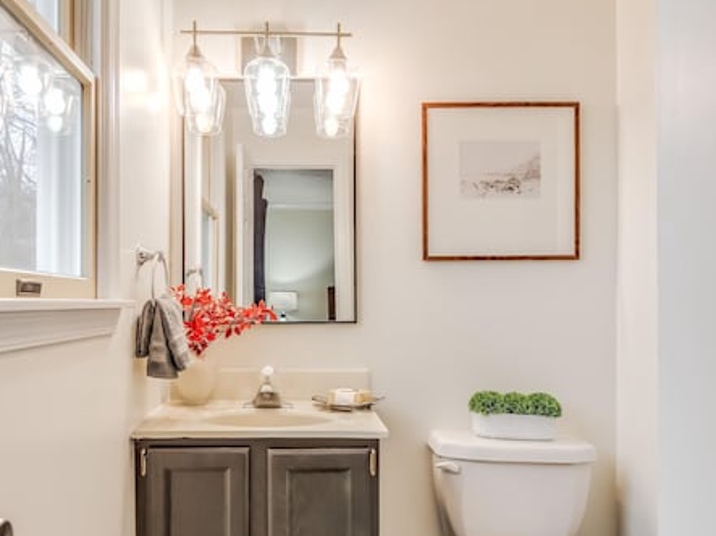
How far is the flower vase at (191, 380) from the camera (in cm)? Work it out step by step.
Edge pixels: (193, 356), (193, 406)
Actual size ≈ 16.3 cm
Size in pixels = 406 - 356 = 50 px
Focal length ≈ 560 px
Depth = focal length × actual size / size in pixels = 560 × 16.3 / 50 = 182.6 cm
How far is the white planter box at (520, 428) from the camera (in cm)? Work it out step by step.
Edge pixels: (471, 424), (558, 429)
Actual size ≈ 27.5 cm
Size in pixels = √((558 - 471)² + (429 - 424)²) = 87 px
Depth = focal length × actual size / size in pixels = 560 × 27.5 / 87 = 177.0 cm
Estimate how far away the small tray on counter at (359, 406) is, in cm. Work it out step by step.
Edge pixels: (311, 399), (384, 398)
Actual size ≈ 24.0 cm
Size in pixels = √((384 - 311)² + (399 - 398)²) = 73 px
Depth = focal length × actual size / size in pixels = 560 × 24.0 / 73 = 184.1 cm
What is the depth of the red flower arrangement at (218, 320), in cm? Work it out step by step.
Edge pixels: (182, 319), (277, 319)
Actual size ≈ 30.2 cm
Size in pixels = 277 - 182 = 95 px
Depth = focal length × actual size / size in pixels = 560 × 30.2 / 95 = 178.0 cm
